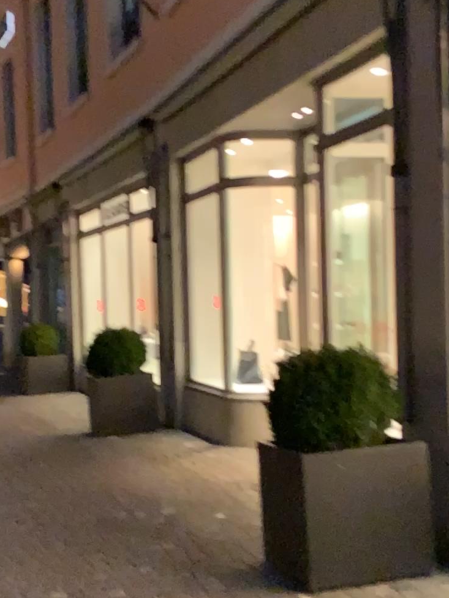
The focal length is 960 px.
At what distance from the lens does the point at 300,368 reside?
14.5 ft

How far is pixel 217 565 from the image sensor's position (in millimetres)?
4562

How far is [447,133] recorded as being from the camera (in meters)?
4.48

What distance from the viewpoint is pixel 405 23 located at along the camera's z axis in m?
4.75

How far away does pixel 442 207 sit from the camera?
4499 mm

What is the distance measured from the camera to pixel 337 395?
14.1 feet

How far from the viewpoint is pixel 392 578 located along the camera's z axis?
4236mm
